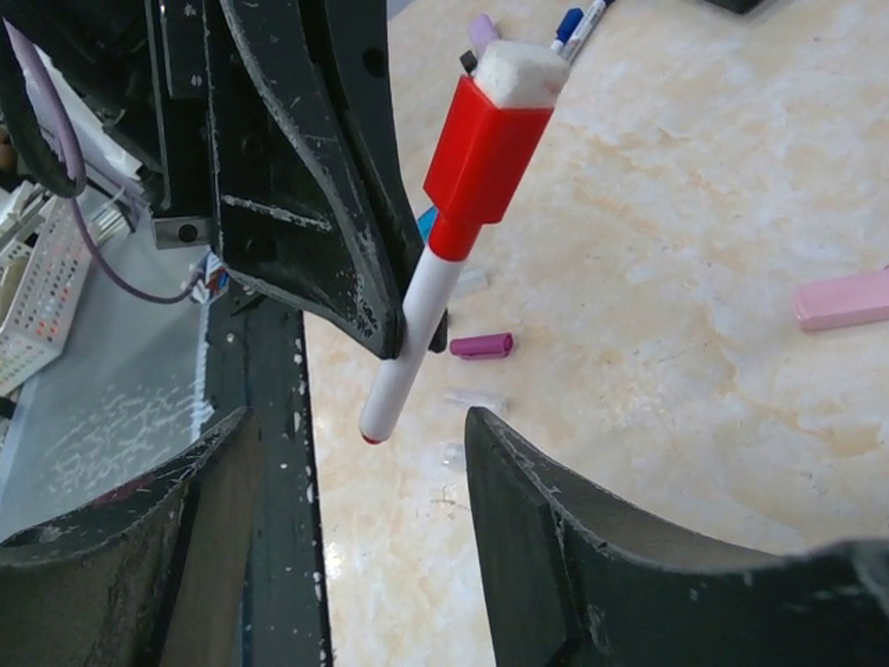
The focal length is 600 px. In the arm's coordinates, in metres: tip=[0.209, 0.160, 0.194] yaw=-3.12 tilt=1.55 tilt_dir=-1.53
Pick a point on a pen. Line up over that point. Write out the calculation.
Pen: pixel (503, 97)
Going straight down, the gripper lands at: (376, 429)
Gap right in the picture ≈ 0.064 m
Gap up in the picture ≈ 0.009 m
Picture right, in the arm's axes = (cos(yaw), sin(yaw)) = (cos(-3.12), sin(-3.12)) = (-1.000, -0.022)
Picture up, in the arm's axes = (-sin(yaw), cos(yaw)) = (0.022, -1.000)
Move = gap right × picture right + gap up × picture up = 0.064 × (-1.000, -0.022) + 0.009 × (0.022, -1.000) = (-0.064, -0.010) m
Target = tip + move = (0.209, 0.160) + (-0.064, -0.010) = (0.145, 0.150) m
Length of the move = √((-0.064)² + (-0.010)²) = 0.065 m
Lined up before moving (within 0.02 m)? 0.065 ≥ 0.02, so no
